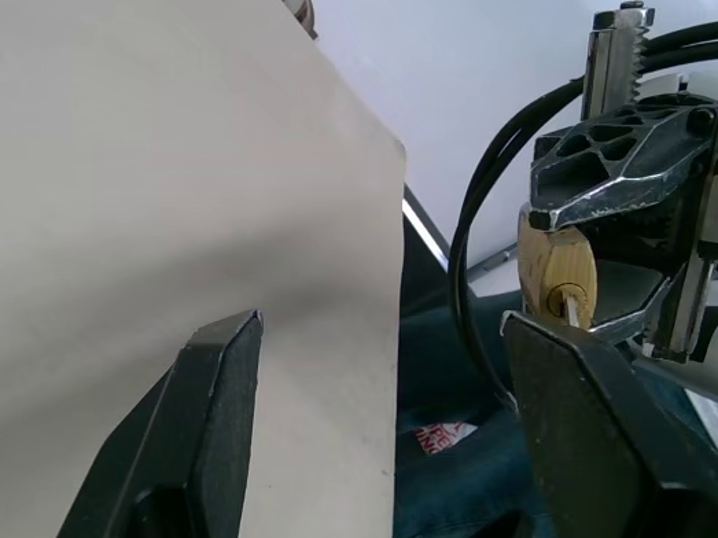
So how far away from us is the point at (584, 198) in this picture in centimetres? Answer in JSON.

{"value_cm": 11.9}

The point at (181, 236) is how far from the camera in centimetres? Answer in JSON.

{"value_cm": 25.8}

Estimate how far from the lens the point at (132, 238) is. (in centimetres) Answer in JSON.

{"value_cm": 23.3}

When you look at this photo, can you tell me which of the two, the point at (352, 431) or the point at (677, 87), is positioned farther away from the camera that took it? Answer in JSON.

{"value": "point at (352, 431)"}

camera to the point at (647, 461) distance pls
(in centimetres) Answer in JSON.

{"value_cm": 6.2}

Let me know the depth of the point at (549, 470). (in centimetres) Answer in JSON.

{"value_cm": 8.2}

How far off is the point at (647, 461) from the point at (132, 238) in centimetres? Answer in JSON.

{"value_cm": 21.9}

